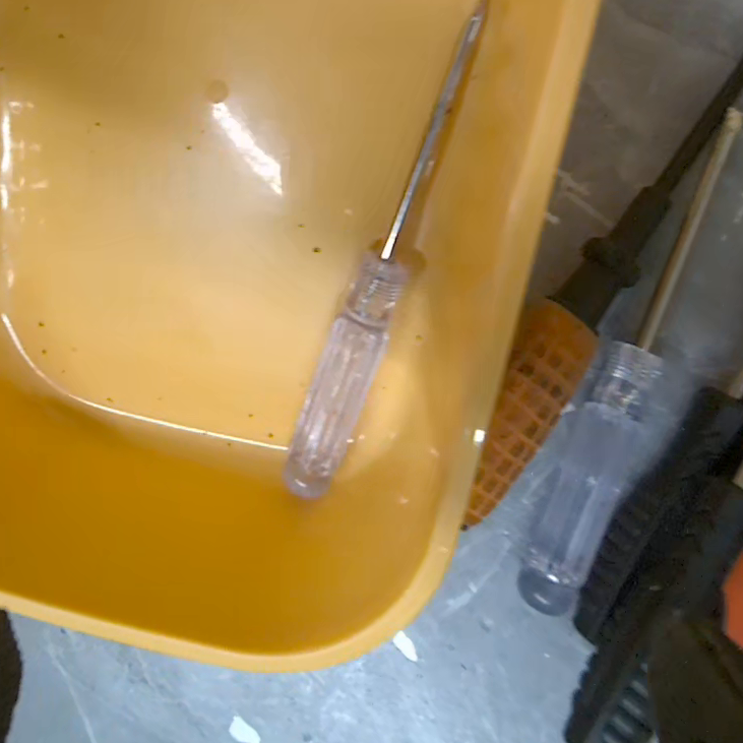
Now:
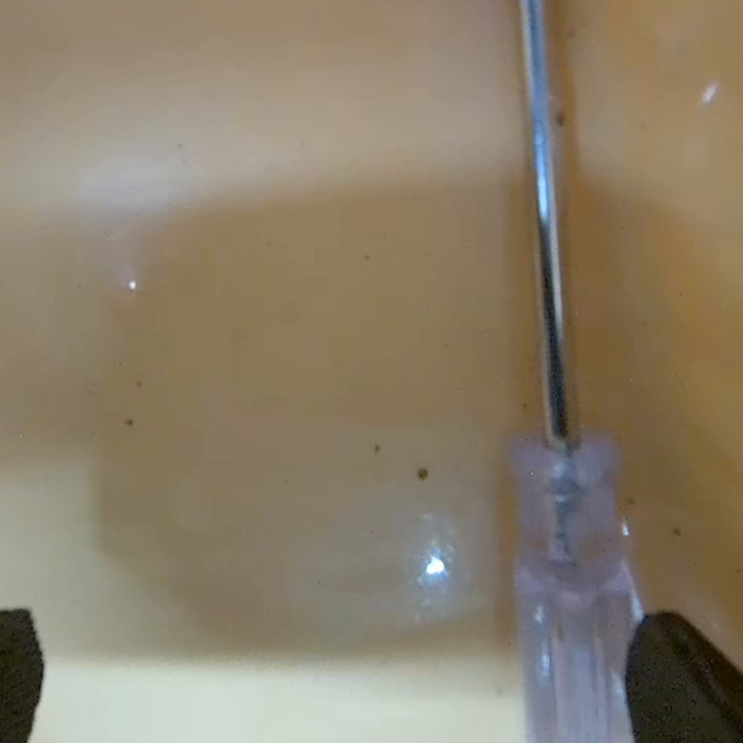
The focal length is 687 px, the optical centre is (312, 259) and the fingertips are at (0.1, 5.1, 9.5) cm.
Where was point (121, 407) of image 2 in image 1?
[188, 138]
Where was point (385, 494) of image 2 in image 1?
[294, 251]
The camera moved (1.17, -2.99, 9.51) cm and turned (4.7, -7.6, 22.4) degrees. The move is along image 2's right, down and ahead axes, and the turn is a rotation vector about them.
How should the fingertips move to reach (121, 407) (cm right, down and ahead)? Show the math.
In image 1: (188, 138)
Lens distortion: small, but non-square pixels can throw off triangulation
Depth ≈ 11.4 cm
Right of the camera ≈ -3.2 cm
Down from the camera ≈ 2.3 cm
Offset = (right, down, depth) − fingertips = (-3.2, 2.3, 11.4) − (0.1, 5.1, 9.5) = (-3.3, -2.8, 1.9) cm
Between the fingers? no
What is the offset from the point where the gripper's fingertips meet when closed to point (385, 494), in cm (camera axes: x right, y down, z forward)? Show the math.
In image 1: (294, 251)
Lens distortion: small, but non-square pixels can throw off triangulation
Depth ≈ 11.6 cm
Right of the camera ≈ 1.2 cm
Down from the camera ≈ 3.7 cm
Offset = (right, down, depth) − fingertips = (1.2, 3.7, 11.6) − (0.1, 5.1, 9.5) = (1.1, -1.4, 2.1) cm
Between the fingers? no
